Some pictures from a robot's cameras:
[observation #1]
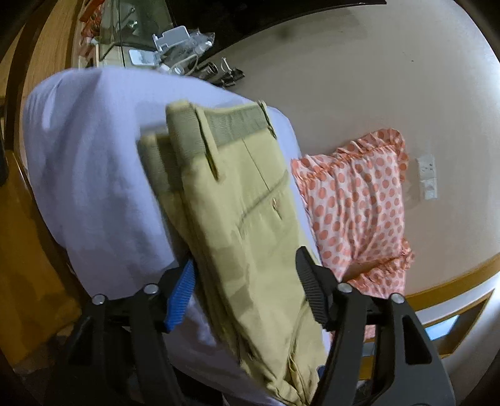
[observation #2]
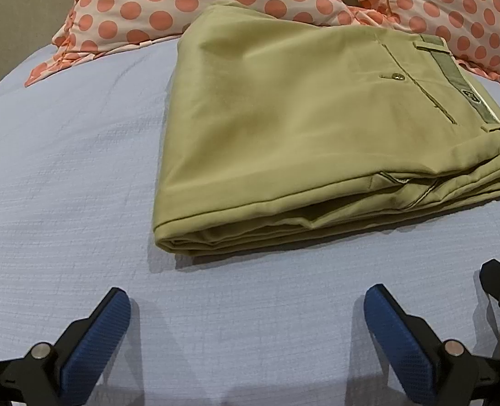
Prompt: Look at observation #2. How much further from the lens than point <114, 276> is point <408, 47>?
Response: Approx. 123 millimeters.

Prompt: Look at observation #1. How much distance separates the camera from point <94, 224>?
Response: Approx. 82 millimeters.

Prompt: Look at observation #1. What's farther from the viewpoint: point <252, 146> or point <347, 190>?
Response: Point <347, 190>.

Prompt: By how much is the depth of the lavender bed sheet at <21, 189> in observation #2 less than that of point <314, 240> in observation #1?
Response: 345 millimeters.

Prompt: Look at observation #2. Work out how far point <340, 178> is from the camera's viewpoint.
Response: Approx. 115 millimeters.

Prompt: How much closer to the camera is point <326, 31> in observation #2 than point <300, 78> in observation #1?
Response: 324 millimeters.

